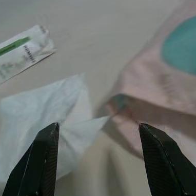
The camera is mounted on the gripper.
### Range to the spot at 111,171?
173 millimetres

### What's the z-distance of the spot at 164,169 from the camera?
80 millimetres

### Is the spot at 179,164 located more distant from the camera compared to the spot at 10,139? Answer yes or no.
no

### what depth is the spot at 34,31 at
274 millimetres

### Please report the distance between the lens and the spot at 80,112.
200 millimetres

